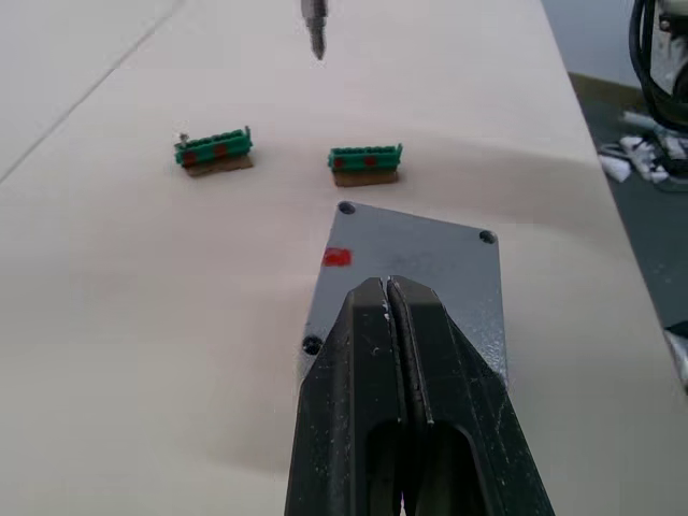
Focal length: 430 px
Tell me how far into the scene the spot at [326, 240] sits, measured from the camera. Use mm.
227 mm
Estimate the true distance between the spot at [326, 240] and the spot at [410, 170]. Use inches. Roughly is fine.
3 in
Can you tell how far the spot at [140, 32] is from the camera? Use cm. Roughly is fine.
34 cm
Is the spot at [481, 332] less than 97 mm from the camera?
Nope
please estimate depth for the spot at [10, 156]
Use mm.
236 mm
